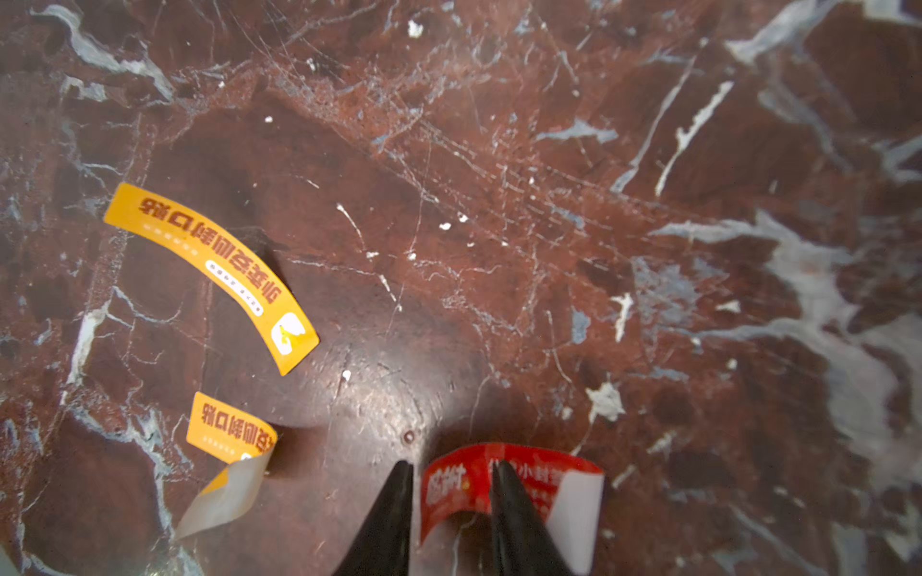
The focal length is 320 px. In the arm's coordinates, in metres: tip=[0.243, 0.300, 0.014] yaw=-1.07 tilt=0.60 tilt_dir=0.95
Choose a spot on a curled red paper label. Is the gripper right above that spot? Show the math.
Curled red paper label: pixel (553, 471)
Where the gripper would land: (456, 469)
Offset right in the picture ~ 0.028 m
Offset up in the picture ~ 0.004 m
Picture right, in the arm's axes = (cos(yaw), sin(yaw)) = (cos(-1.07), sin(-1.07)) = (0.480, -0.877)
Picture up, in the arm's axes = (-sin(yaw), cos(yaw)) = (0.877, 0.480)
Move = offset right * picture right + offset up * picture up = 0.028 * (0.480, -0.877) + 0.004 * (0.877, 0.480) = (0.017, -0.023) m
Target = tip + move = (0.243, 0.300) + (0.017, -0.023) = (0.260, 0.277) m
Length of the move = sqrt(0.017**2 + (-0.023)**2) = 0.029 m
Lined up (within 0.02 m)? 0.029 >= 0.02, so no
